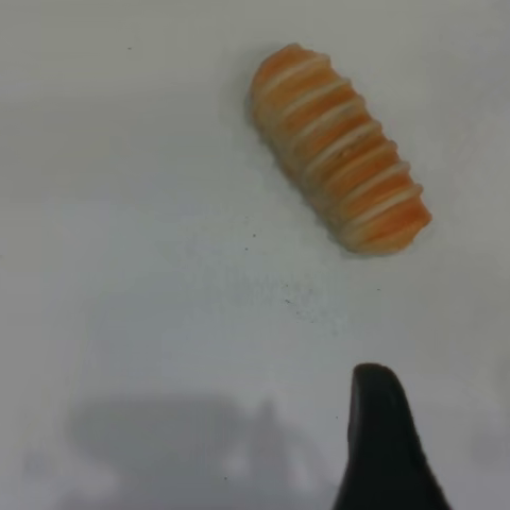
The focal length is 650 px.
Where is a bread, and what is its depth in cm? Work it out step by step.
Pixel: (341, 147)
Endpoints: (268, 58), (402, 248)
Span in pixels = √((402 − 268)² + (248 − 58)²) = 232 px
Real span ≈ 14.5 cm
Depth = focal length × real span ÷ span in pixels = 650 × 14.5 ÷ 232 = 40.6 cm
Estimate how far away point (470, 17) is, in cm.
46.5
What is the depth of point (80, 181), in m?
0.409
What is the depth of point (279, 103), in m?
0.399
